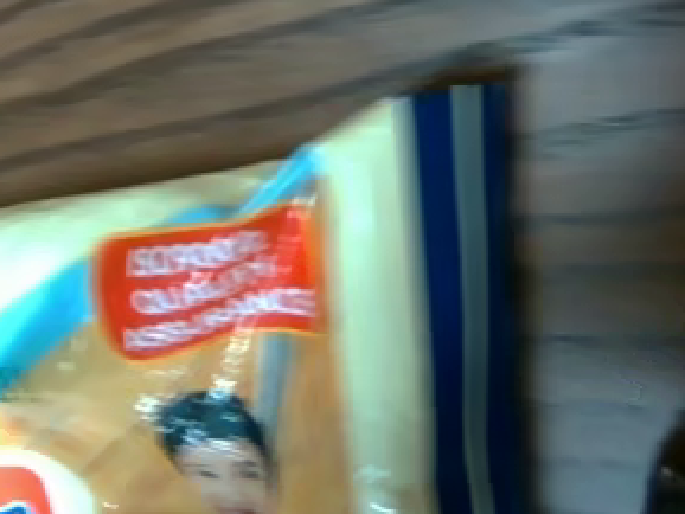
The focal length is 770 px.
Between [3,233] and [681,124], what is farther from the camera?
[3,233]

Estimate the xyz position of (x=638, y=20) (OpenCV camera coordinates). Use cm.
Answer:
(3.1, -2.5, 8.4)

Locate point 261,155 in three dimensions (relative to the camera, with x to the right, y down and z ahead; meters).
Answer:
(-0.011, -0.014, 0.106)

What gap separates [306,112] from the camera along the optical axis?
0.334ft

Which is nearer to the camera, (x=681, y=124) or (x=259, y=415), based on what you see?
(x=681, y=124)

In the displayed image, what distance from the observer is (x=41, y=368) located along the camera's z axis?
120mm

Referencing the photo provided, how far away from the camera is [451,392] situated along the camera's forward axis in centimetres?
9.9

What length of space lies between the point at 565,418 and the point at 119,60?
7.9cm

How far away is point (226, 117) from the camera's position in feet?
0.35

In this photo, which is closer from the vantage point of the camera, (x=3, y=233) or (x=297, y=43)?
(x=297, y=43)

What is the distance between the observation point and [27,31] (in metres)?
0.12

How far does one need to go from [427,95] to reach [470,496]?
52mm

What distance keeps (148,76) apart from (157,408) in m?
0.05

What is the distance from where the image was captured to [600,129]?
0.292 feet

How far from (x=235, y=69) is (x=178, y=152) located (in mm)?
16

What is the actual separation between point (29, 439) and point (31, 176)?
0.04 metres

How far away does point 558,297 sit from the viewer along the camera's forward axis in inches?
3.84

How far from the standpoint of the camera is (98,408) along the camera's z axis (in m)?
0.12

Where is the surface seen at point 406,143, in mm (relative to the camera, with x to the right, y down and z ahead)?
(7, -13, 91)

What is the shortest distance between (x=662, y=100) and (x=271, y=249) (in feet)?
0.16

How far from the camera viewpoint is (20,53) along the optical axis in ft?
0.38
